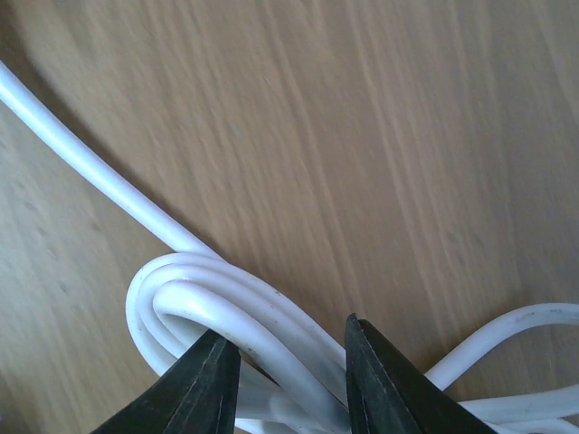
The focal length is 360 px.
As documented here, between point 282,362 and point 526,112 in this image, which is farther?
point 526,112

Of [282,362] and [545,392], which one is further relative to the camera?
[545,392]

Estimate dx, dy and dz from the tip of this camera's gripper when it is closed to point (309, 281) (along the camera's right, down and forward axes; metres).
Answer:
(0.006, -0.012, 0.023)

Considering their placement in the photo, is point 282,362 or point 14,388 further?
point 14,388

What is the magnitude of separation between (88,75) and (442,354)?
0.491 ft

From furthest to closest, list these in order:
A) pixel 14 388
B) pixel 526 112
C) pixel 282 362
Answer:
pixel 526 112
pixel 14 388
pixel 282 362

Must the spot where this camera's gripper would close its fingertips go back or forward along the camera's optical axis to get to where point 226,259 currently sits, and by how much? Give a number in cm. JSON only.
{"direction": "forward", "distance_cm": 1.8}

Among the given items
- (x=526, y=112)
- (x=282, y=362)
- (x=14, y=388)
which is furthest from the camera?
(x=526, y=112)

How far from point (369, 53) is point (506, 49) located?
0.169 ft

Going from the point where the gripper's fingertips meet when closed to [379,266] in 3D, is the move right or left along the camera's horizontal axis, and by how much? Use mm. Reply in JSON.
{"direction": "right", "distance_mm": 30}

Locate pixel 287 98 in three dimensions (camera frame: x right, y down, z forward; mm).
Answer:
(-1, -39, 115)

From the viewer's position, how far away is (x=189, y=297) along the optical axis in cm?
8.2

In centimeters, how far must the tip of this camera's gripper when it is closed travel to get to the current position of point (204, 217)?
4.7

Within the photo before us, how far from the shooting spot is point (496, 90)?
4.94 inches

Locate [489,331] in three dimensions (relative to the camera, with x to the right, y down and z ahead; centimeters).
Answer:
(7.0, 4.0, 12.4)

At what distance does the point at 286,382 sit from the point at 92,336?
67mm

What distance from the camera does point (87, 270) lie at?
108mm

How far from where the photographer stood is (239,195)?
4.49 inches

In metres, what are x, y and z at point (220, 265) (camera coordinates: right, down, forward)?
(-0.020, 0.013, 0.098)

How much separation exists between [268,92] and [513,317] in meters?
0.116

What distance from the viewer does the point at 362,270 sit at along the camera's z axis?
0.396 feet

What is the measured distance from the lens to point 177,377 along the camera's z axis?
6.4 cm

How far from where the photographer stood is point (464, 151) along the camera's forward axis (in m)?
0.125

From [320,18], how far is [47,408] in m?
0.151

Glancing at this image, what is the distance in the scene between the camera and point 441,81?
123 millimetres

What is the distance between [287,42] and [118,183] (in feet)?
0.228

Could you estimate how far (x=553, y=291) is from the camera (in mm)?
131
